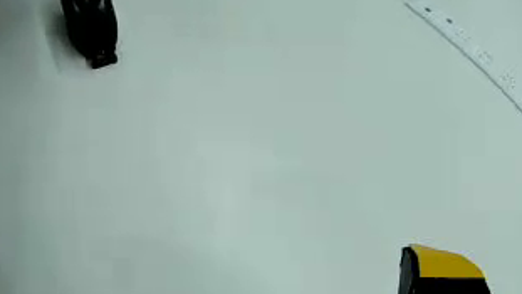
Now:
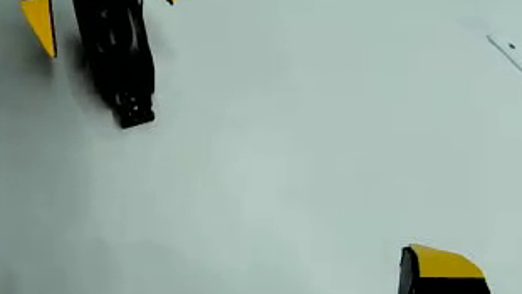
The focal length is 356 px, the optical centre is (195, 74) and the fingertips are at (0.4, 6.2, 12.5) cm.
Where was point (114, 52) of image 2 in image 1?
[87, 10]
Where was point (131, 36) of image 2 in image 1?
out of view
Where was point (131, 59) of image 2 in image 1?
[100, 15]
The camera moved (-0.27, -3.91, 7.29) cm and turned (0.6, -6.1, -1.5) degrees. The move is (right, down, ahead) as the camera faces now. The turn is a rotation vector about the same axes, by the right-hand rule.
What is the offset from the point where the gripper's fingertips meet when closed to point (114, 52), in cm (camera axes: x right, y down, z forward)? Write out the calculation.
Same point in image 1: (87, 10)
Lens distortion: small
Without the rotation = (87, 10) rotated by (-0.6, 6.1, 1.5) degrees = (129, 13)
Shift in y = 13 − 52 = -39 px
Pixels from centre = 13 − 74 = -61 px
Depth = (focal length × move down − pixels from centre × move ahead) ÷ shift = (356 × (-3.91) − (-61) × 7.29) ÷ (-39) = (-1391.96 − (-444.69)) ÷ (-39) = -947.27 ÷ (-39) = 24.3 cm
Right of the camera = (x − centre x) × depth ÷ focal length = (114 − 195) × 24.3 ÷ 356 = -5.5 cm
Down from the camera = (y − centre y) × depth ÷ focal length = (52 − 74) × 24.3 ÷ 356 = -1.5 cm
Offset = (right, down, depth) − fingertips = (-5.5, -1.5, 24.3) − (0.4, 6.2, 12.5) = (-5.9, -7.7, 11.8) cm
Would the fingertips close on that exact spot? no
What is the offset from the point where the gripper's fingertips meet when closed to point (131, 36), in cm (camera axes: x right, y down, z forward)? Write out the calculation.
Same point in image 1: out of view, so can't triangulate
Depth ≈ 24.6 cm
Right of the camera = (x − centre x) × depth ÷ focal length = (131 − 195) × 24.6 ÷ 356 = -4.4 cm
Down from the camera = (y − centre y) × depth ÷ focal length = (36 − 74) × 24.6 ÷ 356 = -2.6 cm
Offset = (right, down, depth) − fingertips = (-4.4, -2.6, 24.6) − (0.4, 6.2, 12.5) = (-4.8, -8.8, 12.1) cm
Would the fingertips close on that exact spot? no
